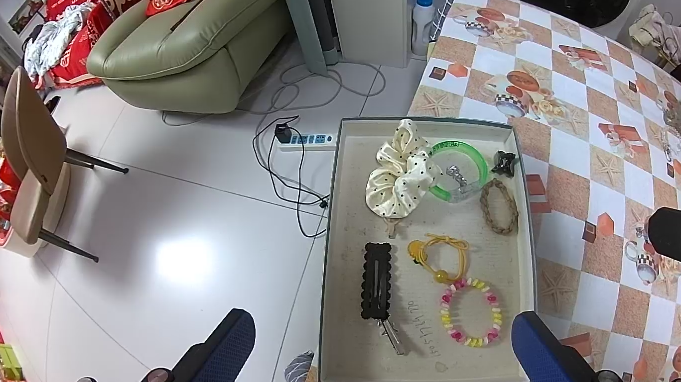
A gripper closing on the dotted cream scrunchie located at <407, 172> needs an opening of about 9.4 cm.
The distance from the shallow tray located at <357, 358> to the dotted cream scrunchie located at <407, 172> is 19.6 cm.
